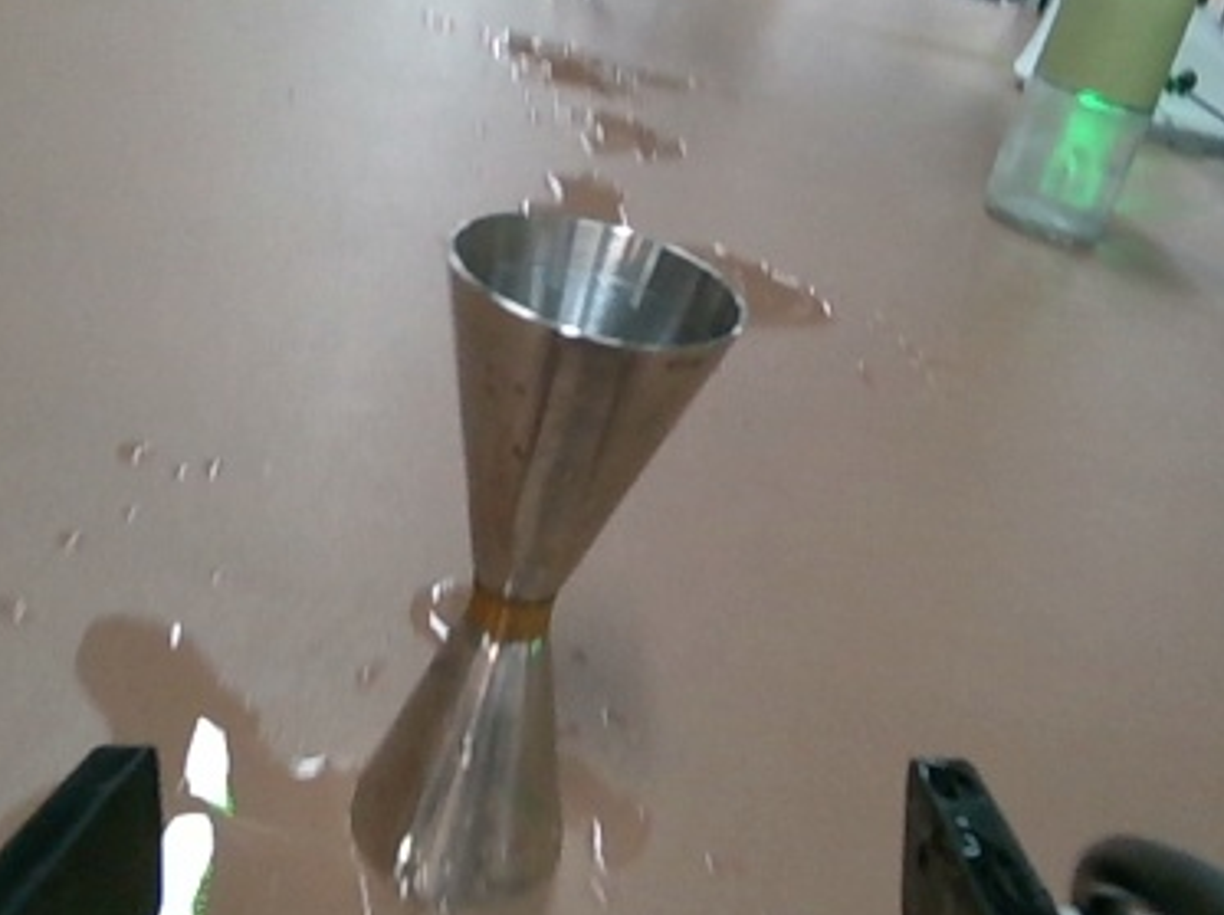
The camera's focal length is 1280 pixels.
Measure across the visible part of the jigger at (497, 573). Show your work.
Actual size ≈ 12.7 cm
Opposite edges: (392, 873), (620, 223)
Apparent size = √((620 − 392)² + (873 − 223)²) = 689 px
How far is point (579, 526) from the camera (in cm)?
21.1
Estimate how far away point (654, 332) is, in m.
0.212
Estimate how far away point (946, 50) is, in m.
1.283
